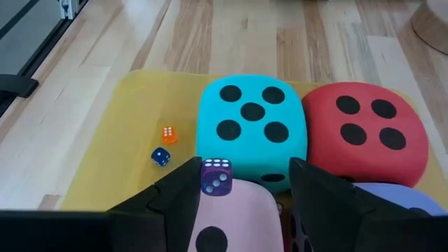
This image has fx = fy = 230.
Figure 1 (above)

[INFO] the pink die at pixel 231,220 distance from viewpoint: 13 cm.
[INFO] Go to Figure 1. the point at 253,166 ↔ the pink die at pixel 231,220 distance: 4 cm.
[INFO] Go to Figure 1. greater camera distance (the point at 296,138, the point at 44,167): The point at 44,167.
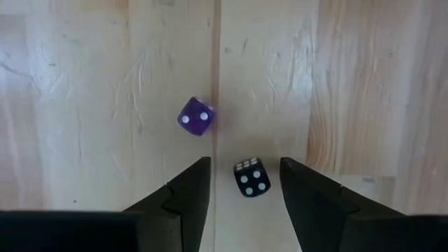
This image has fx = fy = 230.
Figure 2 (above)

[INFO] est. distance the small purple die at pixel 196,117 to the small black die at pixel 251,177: 4 cm.
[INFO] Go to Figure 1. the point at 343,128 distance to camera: 16 cm.
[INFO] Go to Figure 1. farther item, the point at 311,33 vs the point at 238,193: The point at 311,33.
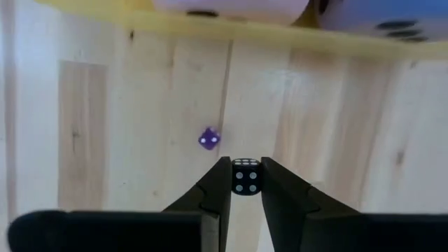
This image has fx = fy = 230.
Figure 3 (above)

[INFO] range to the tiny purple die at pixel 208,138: 17 cm.
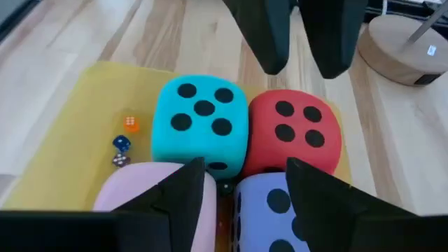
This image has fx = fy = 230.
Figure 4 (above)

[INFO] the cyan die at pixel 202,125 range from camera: 18 cm.
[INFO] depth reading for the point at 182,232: 7 cm.
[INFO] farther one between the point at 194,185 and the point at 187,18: The point at 187,18.
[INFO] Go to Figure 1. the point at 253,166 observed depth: 15 cm.
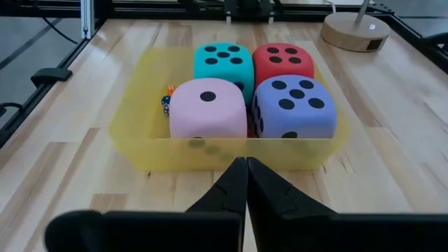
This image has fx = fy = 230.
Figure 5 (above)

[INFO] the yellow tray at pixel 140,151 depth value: 24 cm.
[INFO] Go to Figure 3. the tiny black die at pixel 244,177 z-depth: 10 cm.
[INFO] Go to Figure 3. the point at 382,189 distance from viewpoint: 19 cm.
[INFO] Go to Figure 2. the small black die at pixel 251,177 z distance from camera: 10 cm.
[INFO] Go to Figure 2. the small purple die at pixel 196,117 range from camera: 10 cm.
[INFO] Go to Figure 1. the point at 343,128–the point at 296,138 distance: 3 cm.
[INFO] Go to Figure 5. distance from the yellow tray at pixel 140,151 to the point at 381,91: 40 cm.
